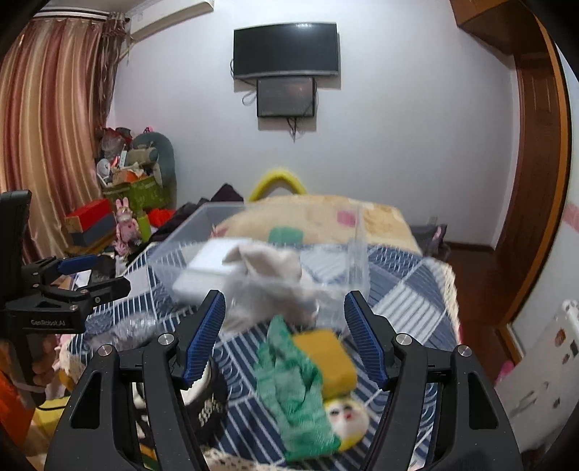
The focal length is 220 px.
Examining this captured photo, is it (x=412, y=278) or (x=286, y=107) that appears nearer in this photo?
(x=412, y=278)

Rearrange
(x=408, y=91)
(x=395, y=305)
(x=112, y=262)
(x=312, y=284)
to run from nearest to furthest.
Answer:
(x=312, y=284) → (x=395, y=305) → (x=112, y=262) → (x=408, y=91)

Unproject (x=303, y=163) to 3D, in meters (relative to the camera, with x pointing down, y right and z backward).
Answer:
(-0.554, 0.146, -1.536)

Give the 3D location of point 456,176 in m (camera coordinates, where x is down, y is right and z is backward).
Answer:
(-0.513, 1.374, -1.330)

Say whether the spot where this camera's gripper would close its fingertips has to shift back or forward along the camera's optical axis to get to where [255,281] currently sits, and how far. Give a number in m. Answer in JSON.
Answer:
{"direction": "forward", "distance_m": 0.071}

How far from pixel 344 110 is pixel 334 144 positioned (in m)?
0.255

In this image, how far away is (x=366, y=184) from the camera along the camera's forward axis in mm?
1527

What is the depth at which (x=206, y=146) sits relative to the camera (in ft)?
5.160

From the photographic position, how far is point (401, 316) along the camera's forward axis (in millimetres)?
219

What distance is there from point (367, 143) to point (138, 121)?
1.955 meters

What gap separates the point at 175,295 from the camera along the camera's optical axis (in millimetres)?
266

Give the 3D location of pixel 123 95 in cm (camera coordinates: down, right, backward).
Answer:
(-138.9, -152.6, -138.0)

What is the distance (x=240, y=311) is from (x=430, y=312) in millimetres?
224

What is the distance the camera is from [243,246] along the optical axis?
0.218 metres

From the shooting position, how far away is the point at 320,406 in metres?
0.121

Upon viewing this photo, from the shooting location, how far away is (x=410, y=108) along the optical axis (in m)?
1.186

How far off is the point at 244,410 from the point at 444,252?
1843 millimetres

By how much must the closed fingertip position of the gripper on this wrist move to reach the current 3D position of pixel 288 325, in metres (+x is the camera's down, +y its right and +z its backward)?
(0.057, 0.005, -0.105)

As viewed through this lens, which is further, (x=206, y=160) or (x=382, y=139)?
(x=206, y=160)

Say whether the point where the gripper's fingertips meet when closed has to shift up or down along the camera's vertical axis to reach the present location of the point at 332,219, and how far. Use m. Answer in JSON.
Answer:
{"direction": "up", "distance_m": 0.068}

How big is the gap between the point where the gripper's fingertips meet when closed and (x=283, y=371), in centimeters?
5.8

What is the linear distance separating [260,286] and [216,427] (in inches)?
5.53

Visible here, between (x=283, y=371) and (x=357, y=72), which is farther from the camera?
(x=357, y=72)

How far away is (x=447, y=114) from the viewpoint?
112.2cm

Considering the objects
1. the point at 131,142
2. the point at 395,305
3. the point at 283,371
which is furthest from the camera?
the point at 131,142

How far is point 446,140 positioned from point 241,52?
5.292 ft

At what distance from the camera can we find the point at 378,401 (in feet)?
0.486
